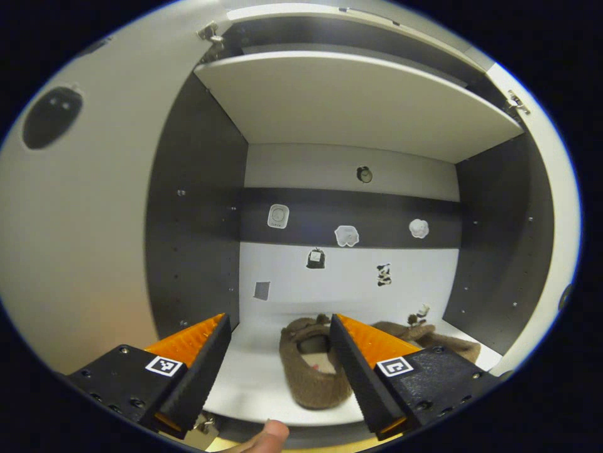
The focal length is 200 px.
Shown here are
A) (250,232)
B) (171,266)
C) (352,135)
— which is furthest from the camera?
(250,232)

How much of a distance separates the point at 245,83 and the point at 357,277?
441 millimetres

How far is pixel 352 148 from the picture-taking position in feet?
1.320

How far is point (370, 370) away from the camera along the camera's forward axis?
6.4 cm

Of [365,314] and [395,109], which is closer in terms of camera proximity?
[395,109]

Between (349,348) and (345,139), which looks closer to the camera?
(349,348)

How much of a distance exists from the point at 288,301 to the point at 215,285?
19.3cm

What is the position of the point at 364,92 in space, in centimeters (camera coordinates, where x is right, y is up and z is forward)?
(9.3, 20.6, 20.7)

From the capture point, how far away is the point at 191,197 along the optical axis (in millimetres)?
194

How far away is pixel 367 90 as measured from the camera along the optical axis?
0.655 ft

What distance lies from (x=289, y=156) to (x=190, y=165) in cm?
25.8

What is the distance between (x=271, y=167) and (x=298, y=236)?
0.576 feet

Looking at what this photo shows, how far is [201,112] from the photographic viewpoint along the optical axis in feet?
0.592

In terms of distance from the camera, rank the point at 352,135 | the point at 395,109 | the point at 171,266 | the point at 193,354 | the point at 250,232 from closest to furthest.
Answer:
the point at 193,354 < the point at 171,266 < the point at 395,109 < the point at 352,135 < the point at 250,232

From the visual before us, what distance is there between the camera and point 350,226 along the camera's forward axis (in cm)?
40.4

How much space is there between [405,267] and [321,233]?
0.215m

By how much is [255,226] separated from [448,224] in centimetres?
46.3

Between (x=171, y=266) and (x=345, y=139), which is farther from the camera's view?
(x=345, y=139)

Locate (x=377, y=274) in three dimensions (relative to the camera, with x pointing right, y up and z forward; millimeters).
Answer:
(167, -115, 405)

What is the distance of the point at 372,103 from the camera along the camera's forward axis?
23.1 centimetres

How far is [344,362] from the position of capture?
9.1cm

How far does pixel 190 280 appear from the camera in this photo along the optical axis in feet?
0.631

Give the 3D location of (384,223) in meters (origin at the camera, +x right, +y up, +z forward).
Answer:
(0.179, 0.007, 0.404)
